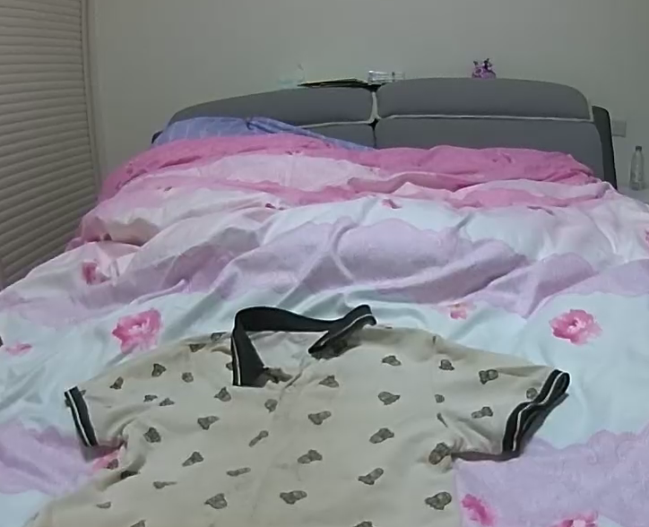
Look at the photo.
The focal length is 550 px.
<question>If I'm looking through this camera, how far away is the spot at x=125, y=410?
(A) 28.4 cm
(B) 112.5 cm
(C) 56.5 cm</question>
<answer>C</answer>
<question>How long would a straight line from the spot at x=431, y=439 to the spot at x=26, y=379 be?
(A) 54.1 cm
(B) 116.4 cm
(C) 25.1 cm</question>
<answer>A</answer>
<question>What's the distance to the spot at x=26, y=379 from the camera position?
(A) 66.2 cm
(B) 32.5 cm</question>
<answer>A</answer>
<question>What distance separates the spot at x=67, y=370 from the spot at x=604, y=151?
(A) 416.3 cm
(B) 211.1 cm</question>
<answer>B</answer>
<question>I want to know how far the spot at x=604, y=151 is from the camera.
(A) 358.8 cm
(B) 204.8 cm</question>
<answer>B</answer>
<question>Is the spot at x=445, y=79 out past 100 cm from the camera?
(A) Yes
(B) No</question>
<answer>A</answer>
